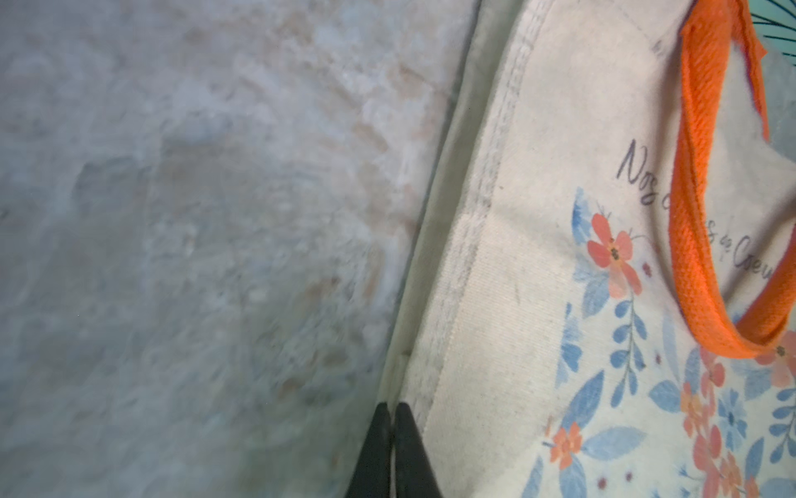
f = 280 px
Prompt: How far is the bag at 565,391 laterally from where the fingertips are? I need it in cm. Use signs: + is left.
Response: -7.5

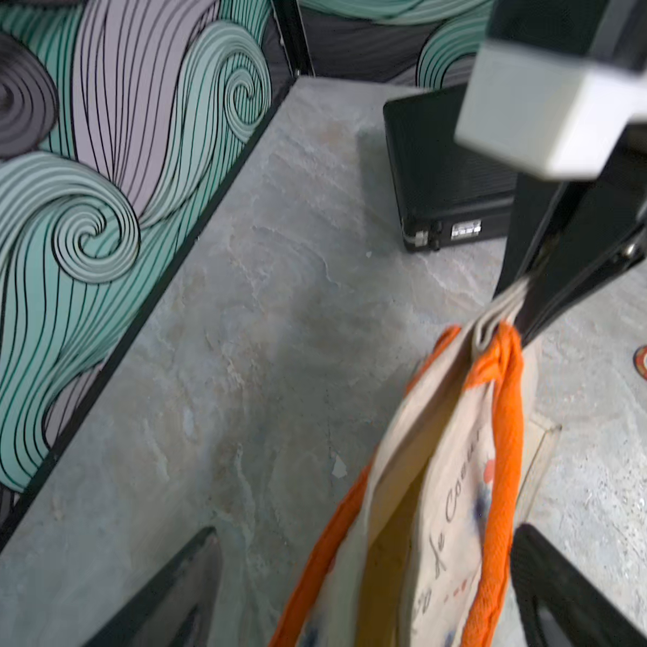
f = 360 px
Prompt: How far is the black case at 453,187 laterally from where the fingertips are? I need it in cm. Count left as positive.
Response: -9.8

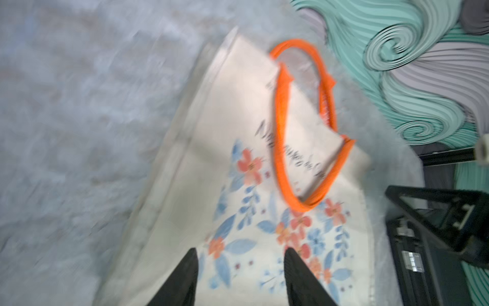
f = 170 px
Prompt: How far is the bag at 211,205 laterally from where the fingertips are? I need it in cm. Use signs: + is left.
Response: 3.1

